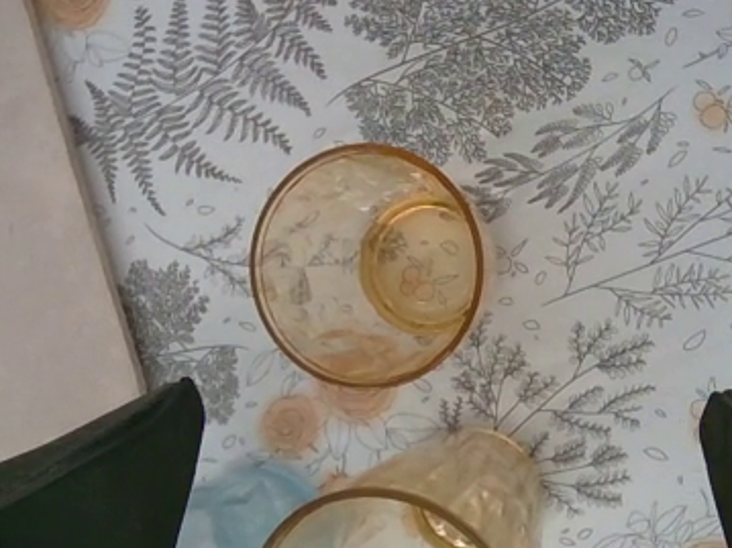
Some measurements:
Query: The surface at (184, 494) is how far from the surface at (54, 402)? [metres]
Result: Approx. 0.306 metres
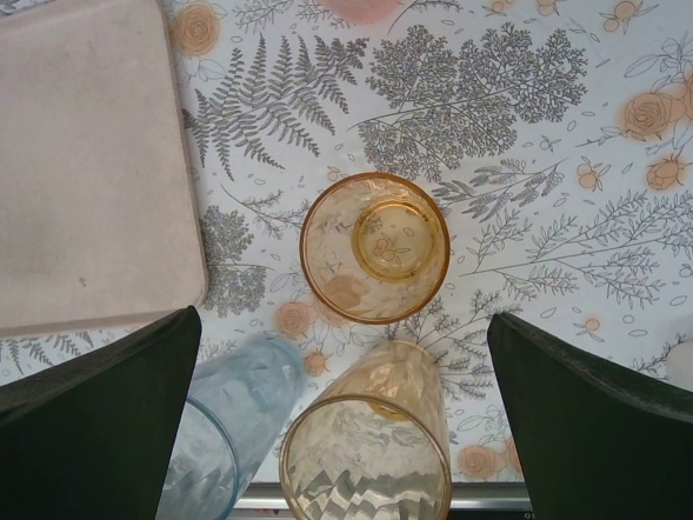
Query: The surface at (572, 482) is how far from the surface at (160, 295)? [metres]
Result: Approx. 0.357 metres
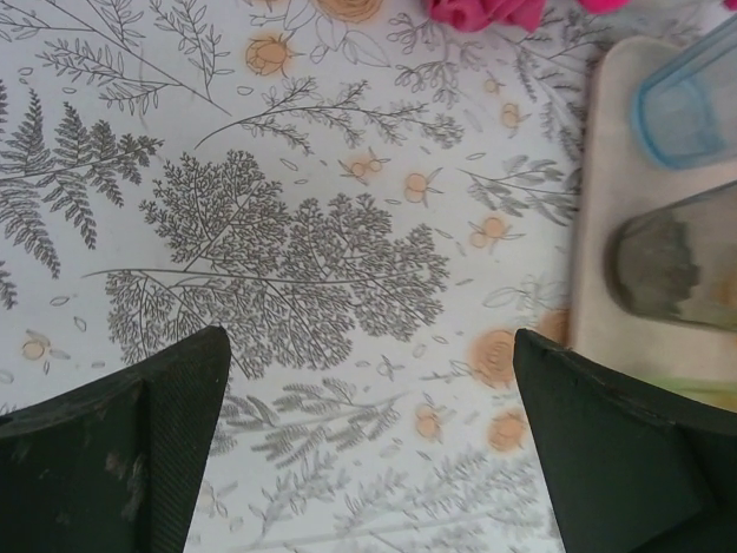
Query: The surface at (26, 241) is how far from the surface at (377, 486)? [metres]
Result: Approx. 0.186 metres
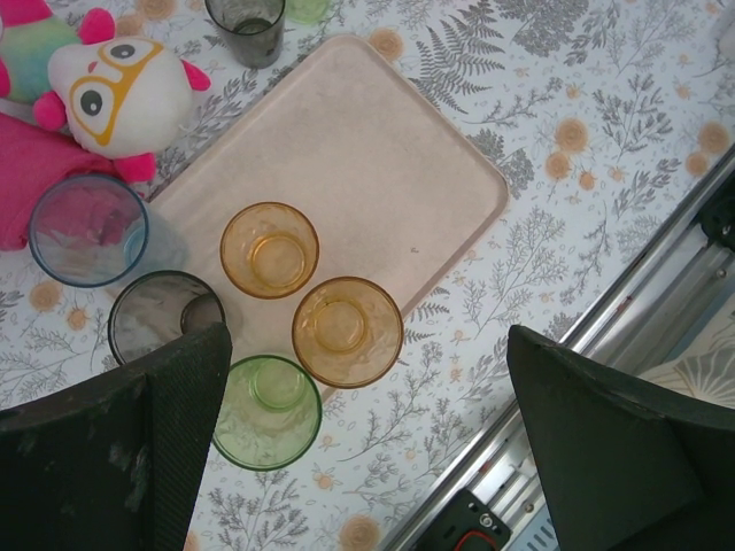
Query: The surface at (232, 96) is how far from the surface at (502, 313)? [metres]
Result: Approx. 0.376 metres
